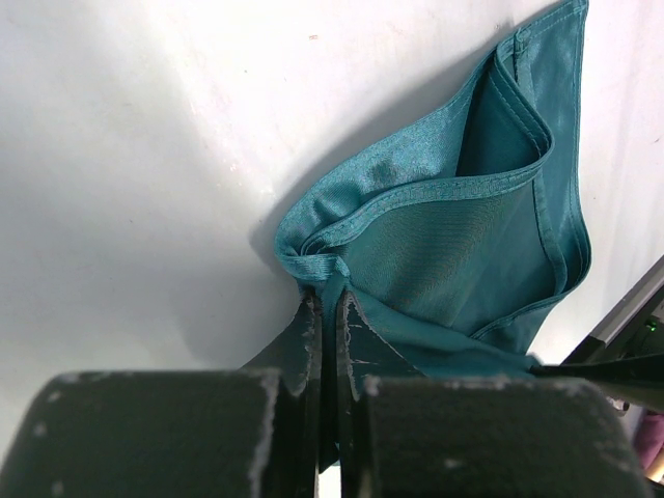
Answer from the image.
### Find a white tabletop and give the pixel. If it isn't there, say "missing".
157,156

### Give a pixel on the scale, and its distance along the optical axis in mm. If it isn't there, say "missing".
missing

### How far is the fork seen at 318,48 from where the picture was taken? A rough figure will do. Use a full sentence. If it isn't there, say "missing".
missing

